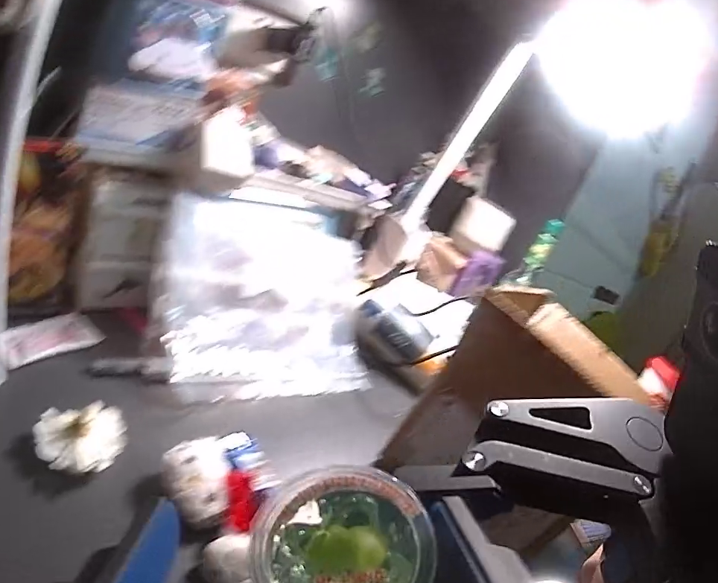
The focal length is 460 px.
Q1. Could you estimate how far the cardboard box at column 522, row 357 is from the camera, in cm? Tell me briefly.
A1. That's 28.4 centimeters.

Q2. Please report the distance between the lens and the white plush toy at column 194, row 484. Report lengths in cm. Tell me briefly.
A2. Somewhere near 24.0 centimeters.

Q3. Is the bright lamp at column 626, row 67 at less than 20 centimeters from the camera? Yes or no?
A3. no

